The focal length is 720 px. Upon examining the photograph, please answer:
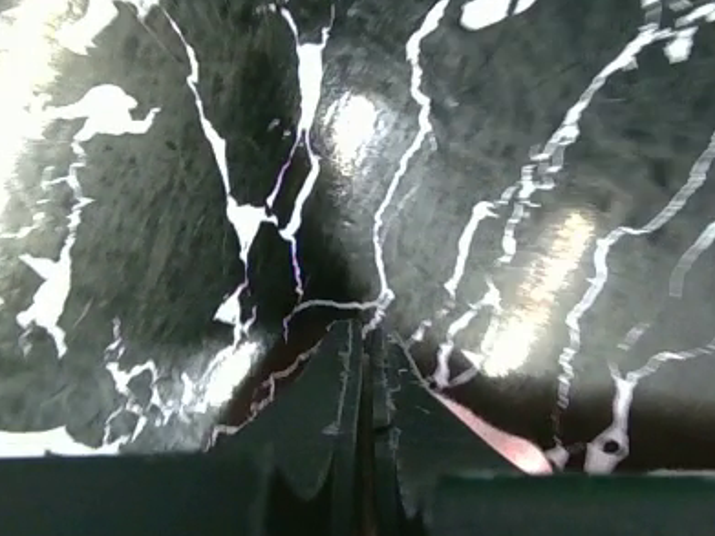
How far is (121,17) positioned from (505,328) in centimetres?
10.6

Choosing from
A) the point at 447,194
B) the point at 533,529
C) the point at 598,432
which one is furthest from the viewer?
the point at 598,432

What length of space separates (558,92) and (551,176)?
1.9 cm

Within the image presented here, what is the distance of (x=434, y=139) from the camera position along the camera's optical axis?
0.149m

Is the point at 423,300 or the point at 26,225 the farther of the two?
the point at 423,300

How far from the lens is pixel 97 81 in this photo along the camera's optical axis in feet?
0.436

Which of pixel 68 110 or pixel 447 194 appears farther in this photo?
pixel 447 194

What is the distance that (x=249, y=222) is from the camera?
14.8 cm

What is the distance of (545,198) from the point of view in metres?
0.159

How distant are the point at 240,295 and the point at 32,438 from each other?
55mm

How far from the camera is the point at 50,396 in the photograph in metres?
0.154

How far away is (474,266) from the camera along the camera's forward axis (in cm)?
16.2

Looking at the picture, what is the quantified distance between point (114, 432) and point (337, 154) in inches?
3.11

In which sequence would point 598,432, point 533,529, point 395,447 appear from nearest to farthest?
point 533,529
point 395,447
point 598,432

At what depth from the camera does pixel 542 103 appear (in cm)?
15.1

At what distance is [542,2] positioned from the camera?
14.3 centimetres

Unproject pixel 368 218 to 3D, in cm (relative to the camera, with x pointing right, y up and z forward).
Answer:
(0.2, 1.1, 15.3)

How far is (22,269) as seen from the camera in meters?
0.143

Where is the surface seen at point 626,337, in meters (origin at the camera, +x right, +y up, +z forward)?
(0.068, -0.017, 0.177)

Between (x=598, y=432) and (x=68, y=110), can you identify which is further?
(x=598, y=432)

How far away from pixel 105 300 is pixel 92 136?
0.034 metres

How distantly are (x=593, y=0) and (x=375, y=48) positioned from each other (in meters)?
0.047

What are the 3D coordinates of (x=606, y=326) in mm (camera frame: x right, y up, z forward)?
(62, -14, 175)
